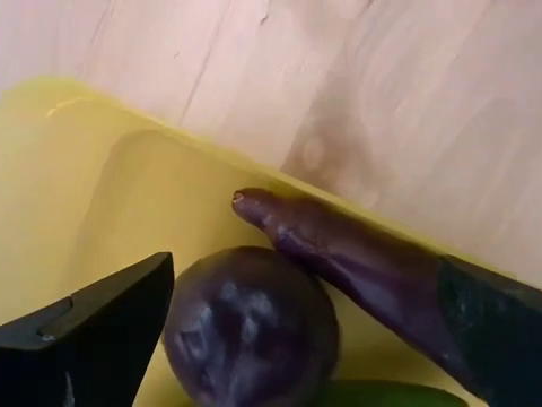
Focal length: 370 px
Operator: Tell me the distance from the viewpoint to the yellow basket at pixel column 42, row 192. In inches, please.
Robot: 6.4 inches
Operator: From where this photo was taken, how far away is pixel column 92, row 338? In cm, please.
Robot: 6.7 centimeters
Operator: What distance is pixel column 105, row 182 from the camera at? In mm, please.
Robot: 162 millimeters
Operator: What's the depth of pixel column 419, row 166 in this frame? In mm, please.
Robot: 166 millimeters
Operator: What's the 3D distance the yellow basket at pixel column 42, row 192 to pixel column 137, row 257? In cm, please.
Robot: 5.2 centimeters
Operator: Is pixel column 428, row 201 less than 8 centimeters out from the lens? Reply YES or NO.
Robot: NO
